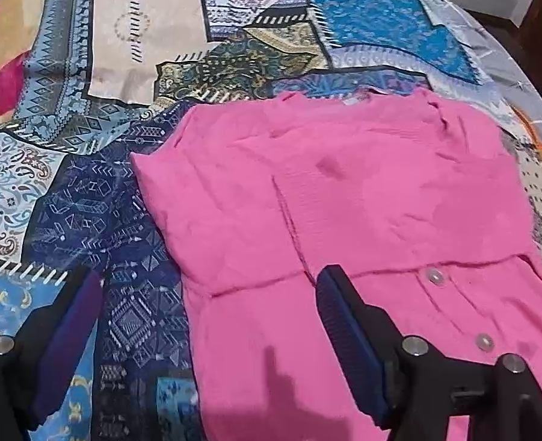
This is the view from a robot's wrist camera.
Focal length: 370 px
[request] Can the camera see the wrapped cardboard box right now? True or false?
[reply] False.
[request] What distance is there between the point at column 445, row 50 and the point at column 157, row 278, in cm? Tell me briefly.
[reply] That's roughly 53.8 cm.
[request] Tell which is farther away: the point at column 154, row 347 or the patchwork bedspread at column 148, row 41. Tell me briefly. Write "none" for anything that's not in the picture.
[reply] I think the patchwork bedspread at column 148, row 41.
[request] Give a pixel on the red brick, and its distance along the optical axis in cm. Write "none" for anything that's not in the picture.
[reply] none
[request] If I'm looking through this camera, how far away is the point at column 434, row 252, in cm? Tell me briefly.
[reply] Depth: 25.5 cm.
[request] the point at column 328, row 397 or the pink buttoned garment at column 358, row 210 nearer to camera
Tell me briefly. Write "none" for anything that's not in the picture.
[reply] The nearer one is the point at column 328, row 397.
